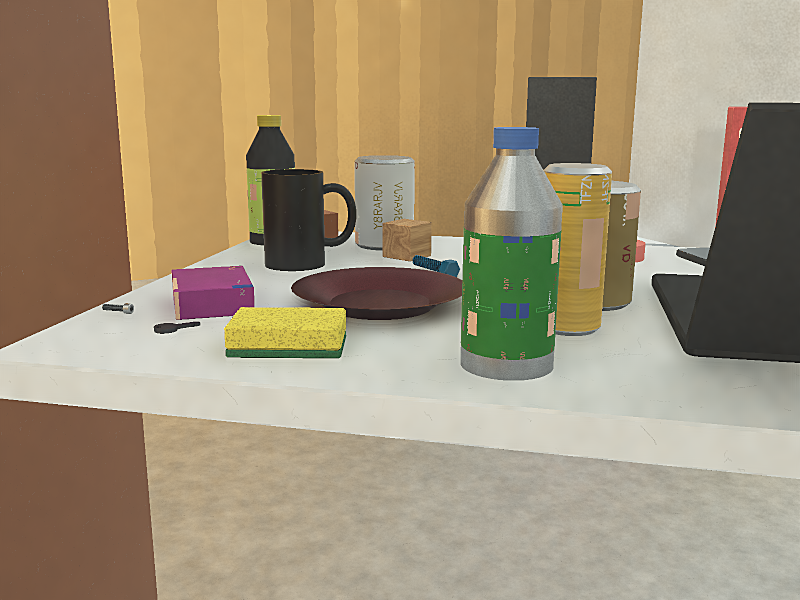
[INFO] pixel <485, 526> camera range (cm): 183.9
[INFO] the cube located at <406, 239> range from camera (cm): 91.6
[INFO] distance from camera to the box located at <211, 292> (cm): 68.6
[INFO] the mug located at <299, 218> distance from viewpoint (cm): 85.5
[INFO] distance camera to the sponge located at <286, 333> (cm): 58.3
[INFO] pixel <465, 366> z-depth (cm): 56.5
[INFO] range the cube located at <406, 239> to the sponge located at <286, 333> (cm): 35.7
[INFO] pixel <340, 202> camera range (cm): 457.4
